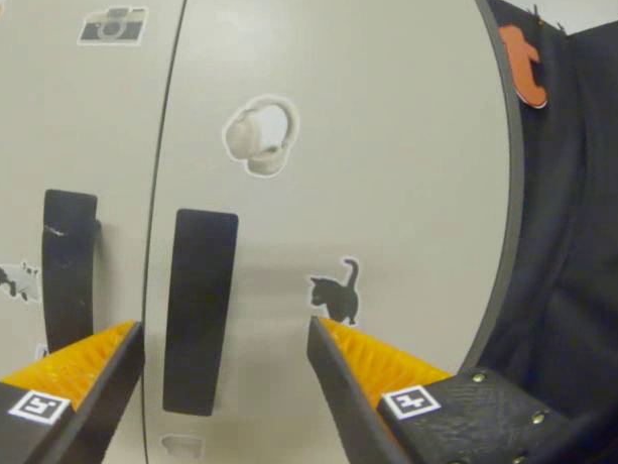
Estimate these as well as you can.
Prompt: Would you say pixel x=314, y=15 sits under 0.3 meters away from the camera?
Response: Yes

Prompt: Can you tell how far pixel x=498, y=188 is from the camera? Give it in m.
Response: Around 0.223 meters

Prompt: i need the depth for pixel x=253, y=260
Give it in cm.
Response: Around 19.2 centimeters

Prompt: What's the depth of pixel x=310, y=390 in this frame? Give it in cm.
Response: Around 21.8 centimeters

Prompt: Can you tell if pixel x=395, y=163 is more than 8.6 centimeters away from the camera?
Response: Yes

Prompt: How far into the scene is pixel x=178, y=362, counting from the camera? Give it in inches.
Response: Around 6.3 inches

